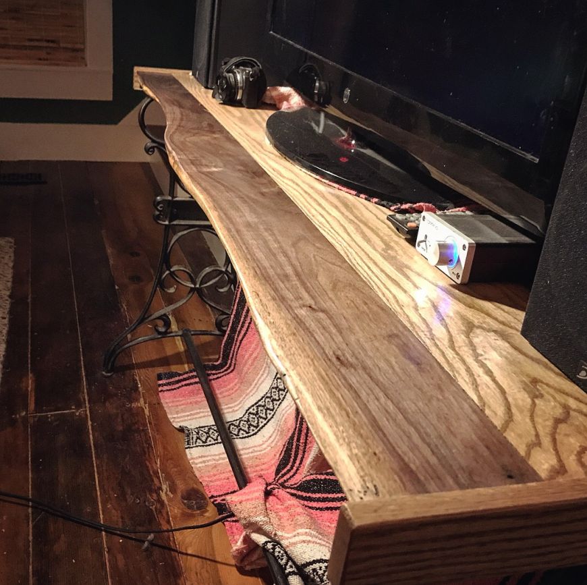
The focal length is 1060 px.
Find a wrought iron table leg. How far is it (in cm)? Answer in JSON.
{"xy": [169, 270], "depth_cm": 265.5}
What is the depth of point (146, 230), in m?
3.651
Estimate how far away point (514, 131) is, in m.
1.559
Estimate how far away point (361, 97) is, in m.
1.937
